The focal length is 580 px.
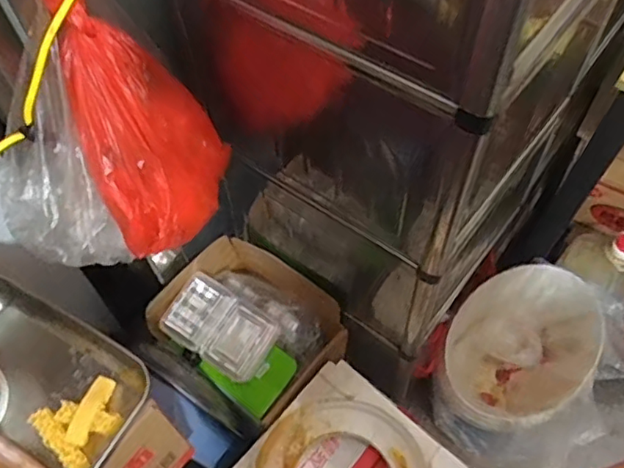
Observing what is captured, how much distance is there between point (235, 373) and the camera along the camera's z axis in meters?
0.970

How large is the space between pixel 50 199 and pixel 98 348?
0.172 meters

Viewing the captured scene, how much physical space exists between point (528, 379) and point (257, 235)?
678mm

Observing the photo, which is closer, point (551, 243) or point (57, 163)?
point (57, 163)

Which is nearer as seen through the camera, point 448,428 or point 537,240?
point 448,428

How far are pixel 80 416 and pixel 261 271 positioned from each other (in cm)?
54.5

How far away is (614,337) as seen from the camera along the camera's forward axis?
1.182 m

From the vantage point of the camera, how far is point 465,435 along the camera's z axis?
108.6cm

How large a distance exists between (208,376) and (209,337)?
0.077 metres

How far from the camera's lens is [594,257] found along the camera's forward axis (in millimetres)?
1217

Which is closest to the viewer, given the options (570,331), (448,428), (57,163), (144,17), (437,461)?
(57,163)

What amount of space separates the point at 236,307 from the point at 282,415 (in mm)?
202

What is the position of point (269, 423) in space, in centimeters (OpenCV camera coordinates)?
(-7.2, 32.3, 99.1)

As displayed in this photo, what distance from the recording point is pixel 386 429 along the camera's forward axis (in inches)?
39.80

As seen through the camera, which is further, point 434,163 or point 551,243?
point 551,243

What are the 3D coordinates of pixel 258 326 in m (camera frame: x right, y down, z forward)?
(-0.091, 0.156, 0.987)

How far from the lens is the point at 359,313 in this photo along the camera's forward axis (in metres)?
1.006

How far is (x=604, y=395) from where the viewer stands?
4.419 feet

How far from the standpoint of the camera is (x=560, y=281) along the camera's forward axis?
4.017 ft

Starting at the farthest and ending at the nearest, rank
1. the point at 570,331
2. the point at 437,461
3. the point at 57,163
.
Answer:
the point at 570,331, the point at 437,461, the point at 57,163

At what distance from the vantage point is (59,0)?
1.842ft

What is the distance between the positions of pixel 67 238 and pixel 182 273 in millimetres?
345

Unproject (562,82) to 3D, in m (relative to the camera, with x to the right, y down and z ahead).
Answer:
(0.431, -0.261, 1.002)
